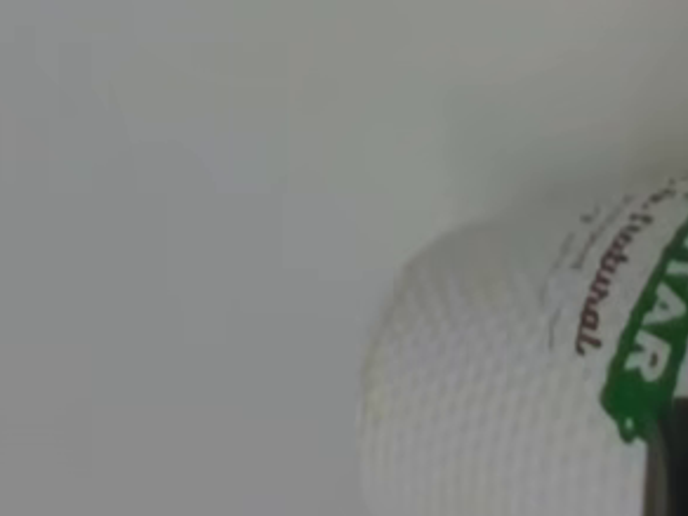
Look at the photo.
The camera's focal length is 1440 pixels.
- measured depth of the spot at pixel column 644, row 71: 24.8 centimetres.
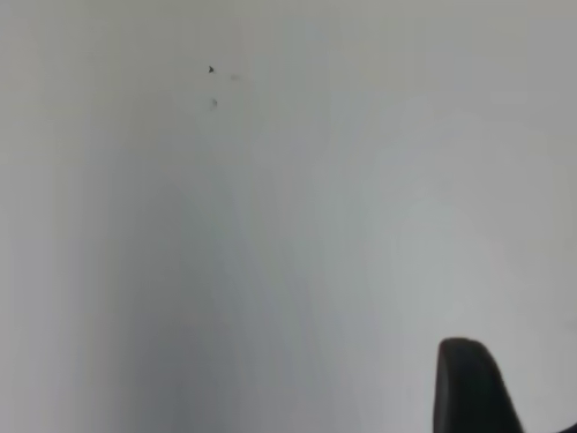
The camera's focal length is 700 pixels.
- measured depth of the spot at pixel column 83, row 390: 42.6 centimetres.
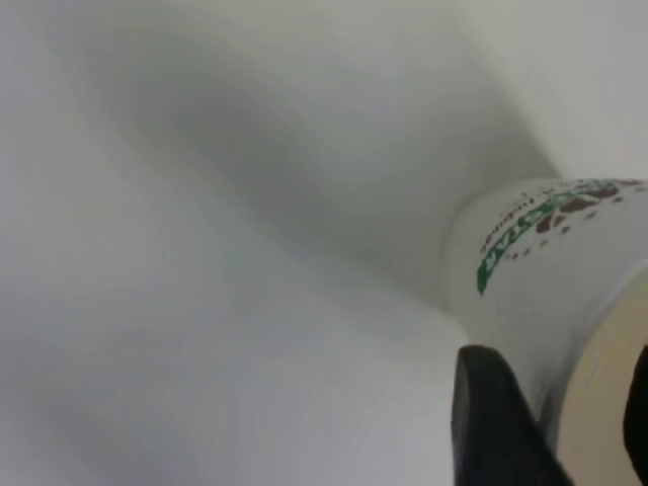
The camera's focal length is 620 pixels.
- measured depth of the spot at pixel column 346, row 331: 24.8 centimetres.
